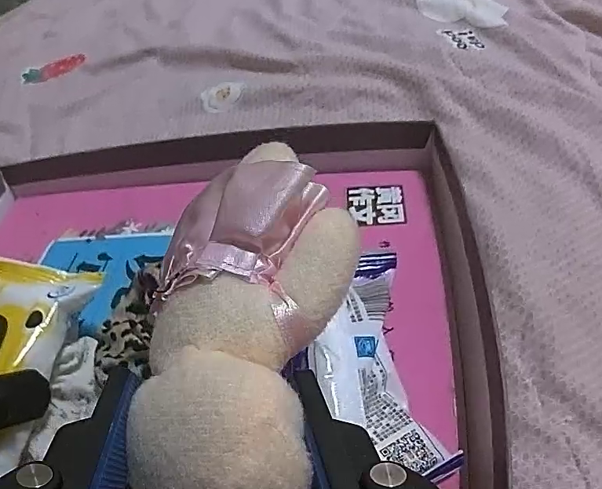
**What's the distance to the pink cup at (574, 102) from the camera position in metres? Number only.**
pink cup not found

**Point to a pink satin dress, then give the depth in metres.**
(240, 219), 0.116 m

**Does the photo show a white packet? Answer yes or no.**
yes

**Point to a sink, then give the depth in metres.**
no sink in view

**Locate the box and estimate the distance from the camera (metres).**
(447, 189), 0.235 m

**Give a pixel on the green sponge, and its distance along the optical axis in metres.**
not visible

